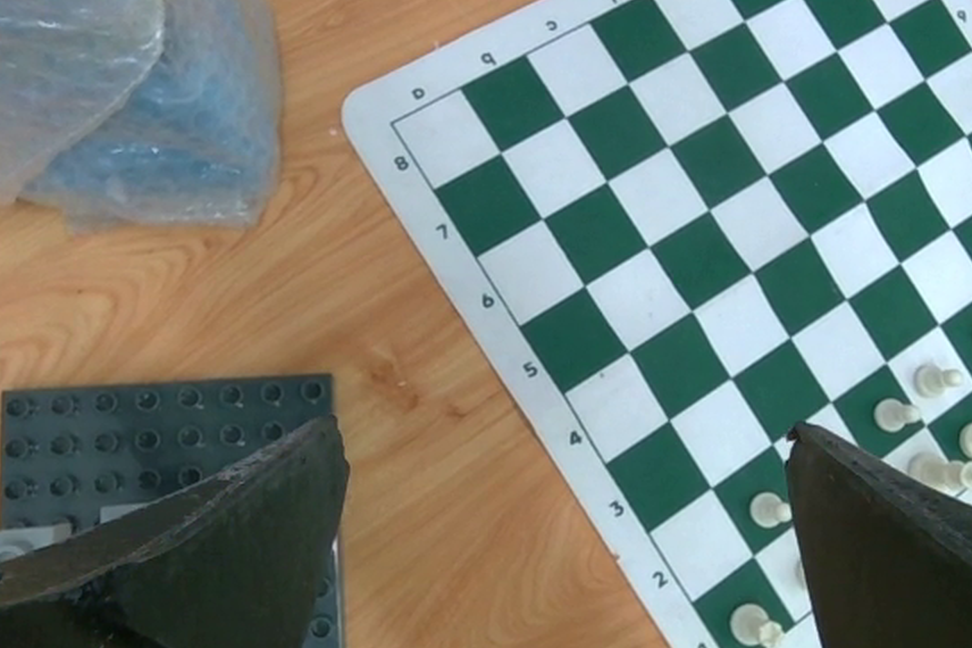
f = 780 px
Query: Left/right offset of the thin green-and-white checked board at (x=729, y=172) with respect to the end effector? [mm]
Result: 78 millimeters right.
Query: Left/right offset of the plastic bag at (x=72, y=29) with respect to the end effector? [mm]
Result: 147 millimeters left.
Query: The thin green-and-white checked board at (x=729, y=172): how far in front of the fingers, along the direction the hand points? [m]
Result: Around 0.229 meters.
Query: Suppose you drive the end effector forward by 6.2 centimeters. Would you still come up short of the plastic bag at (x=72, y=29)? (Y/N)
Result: Y.
